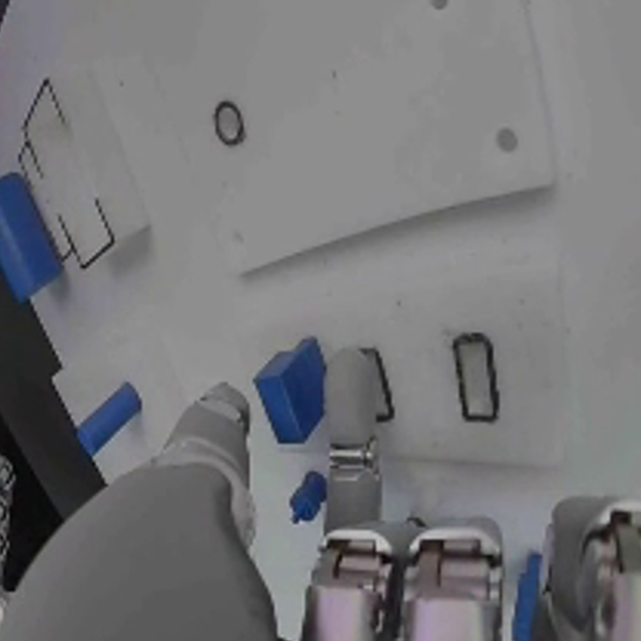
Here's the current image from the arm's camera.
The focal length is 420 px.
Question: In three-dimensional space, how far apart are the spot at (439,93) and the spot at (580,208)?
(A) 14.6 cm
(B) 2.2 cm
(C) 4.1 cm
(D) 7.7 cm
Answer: C

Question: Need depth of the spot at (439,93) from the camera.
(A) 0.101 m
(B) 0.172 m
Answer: A

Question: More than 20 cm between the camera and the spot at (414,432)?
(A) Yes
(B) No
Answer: B

